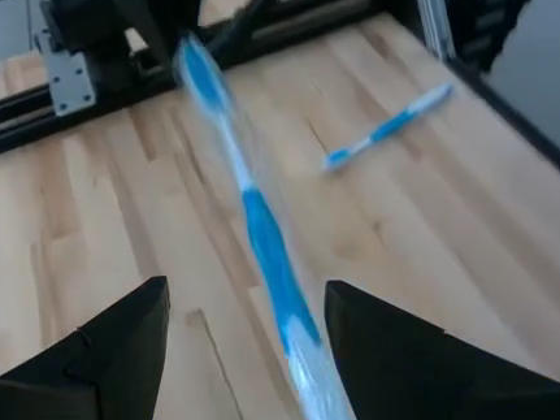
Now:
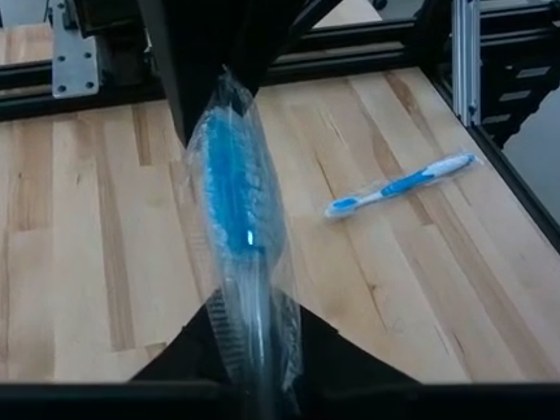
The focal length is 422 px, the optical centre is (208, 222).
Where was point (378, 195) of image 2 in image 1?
[368, 141]
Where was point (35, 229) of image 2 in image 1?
[67, 235]
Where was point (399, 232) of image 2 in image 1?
[393, 170]
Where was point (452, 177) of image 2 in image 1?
[436, 110]
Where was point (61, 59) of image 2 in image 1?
[56, 80]
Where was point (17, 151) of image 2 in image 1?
[35, 171]
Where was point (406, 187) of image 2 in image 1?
[393, 129]
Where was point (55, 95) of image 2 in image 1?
[58, 114]
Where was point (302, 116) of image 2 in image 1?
[285, 83]
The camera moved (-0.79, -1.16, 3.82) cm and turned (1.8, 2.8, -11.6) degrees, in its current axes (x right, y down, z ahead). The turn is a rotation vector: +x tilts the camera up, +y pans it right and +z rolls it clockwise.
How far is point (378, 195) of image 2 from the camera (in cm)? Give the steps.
Match in image 1: (368, 141)
Lens distortion: small
Corrected for the turn = (368, 141) rotated by (-1.8, -2.8, 11.6) degrees = (356, 187)
Disparity in x = 356 - 378 = -22 px
Pixels from centre = 356 - 208 = 148 px
Depth = (focal length * move right - pixels from centre * move ahead) / disparity = (422 * (-0.79) - 148 * 3.82) / (-22) = (-333.38 - 565.36) / (-22) = -898.74 / (-22) = 40.9 cm
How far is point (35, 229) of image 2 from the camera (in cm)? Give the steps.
Match in image 1: (67, 235)
Lens distortion: small
Corrected for the turn = (67, 235) rotated by (-1.8, -2.8, 11.6) degrees = (43, 217)
Disparity in y = 217 - 229 = -12 px
Pixels from centre = 217 - 222 = -5 px
Depth = (focal length * move down - pixels from centre * move ahead) / disparity = (422 * (-1.16) - (-5) * 3.82) / (-12) = (-489.52 - (-19.1)) / (-12) = -470.42 / (-12) = 39.2 cm
